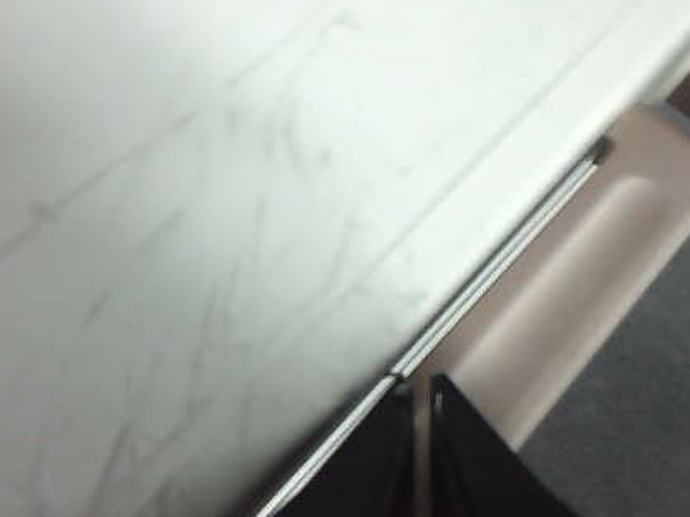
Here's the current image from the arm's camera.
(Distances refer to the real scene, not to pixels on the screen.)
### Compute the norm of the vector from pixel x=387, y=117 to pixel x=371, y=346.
approximately 4.4 cm

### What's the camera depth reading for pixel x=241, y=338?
approximately 12.6 cm

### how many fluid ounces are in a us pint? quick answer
16 fluid ounces

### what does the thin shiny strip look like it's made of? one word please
metal

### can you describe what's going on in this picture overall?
it's a blurry close-up of a large white surface covered in faint grey streaks and scuffs. a thin shiny strip runs diagonally along its edge, next to a smooth beige piece with a raised or recessed section. there's a dark gripper-like shape at the bottom and a grey surface at the lower right.

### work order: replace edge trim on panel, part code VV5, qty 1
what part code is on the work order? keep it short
VV5

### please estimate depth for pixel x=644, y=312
approximately 34.5 cm

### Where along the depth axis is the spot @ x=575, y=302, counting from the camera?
approximately 14.2 cm

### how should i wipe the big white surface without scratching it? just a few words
gently, with a soft cloth

